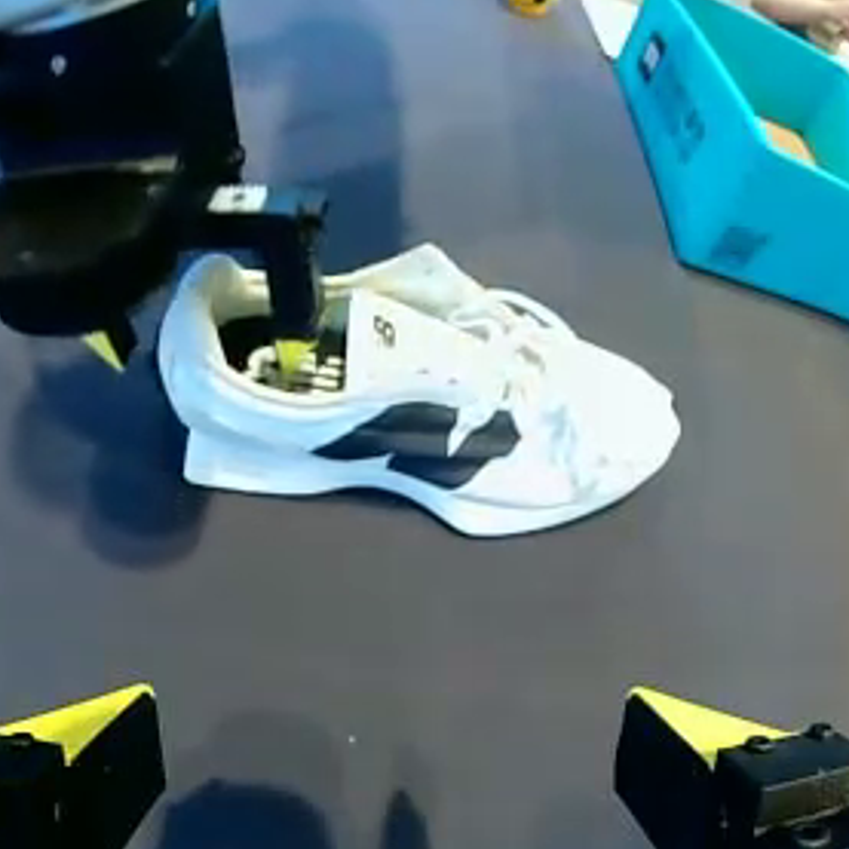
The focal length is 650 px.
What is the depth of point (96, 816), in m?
0.083
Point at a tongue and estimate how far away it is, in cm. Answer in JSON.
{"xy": [393, 341], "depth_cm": 29.0}
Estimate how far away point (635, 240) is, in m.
0.495
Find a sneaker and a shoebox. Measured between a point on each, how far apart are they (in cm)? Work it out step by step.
Sneaker: at (449, 393), depth ~ 28.5 cm
Shoebox: at (795, 194), depth ~ 40.1 cm
Difference across the image ~ 34.1 cm
Depth difference = 40.1 - 28.5 = 11.6 cm
Straight-line distance = sqrt(difference across the image**2 + depth difference**2) = sqrt(34.1**2 + 11.6**2) = 36.0 cm
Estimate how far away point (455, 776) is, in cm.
29.9
